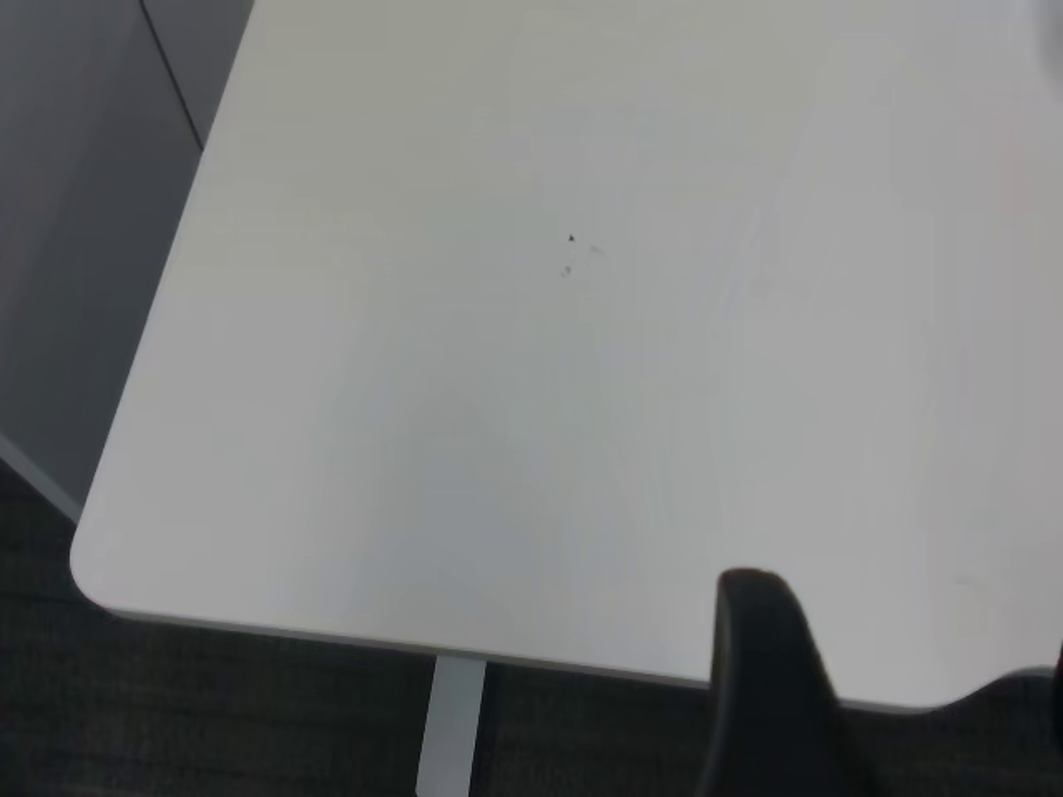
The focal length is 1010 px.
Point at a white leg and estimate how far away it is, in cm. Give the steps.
Pixel: (449, 733)
Edge pixels: (426, 724), (475, 732)
Apparent span = √((475 - 426)² + (732 - 724)²) = 50 px
True span ≈ 6.6 cm
Depth = focal length · true span / apparent span = 1010 · 6.6 / 50 = 133.3 cm
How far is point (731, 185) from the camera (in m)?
0.588
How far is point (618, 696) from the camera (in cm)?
138.4
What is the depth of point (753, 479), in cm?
50.8
